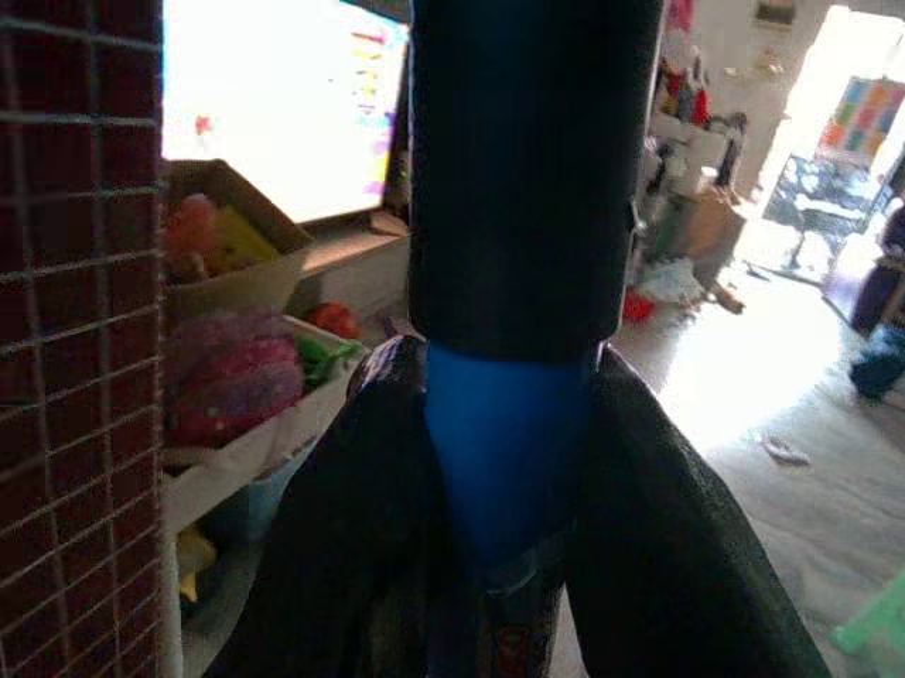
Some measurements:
Input: Measure the width of the smooth blue shaft from the image. In mm, please. Use a full sentence.
Output: Measured across, the smooth blue shaft comes to 17 mm.
Input: Depth reading at the smooth blue shaft in mm? Use a full sentence.
Output: The estimated depth of the smooth blue shaft from the camera is 63 mm.
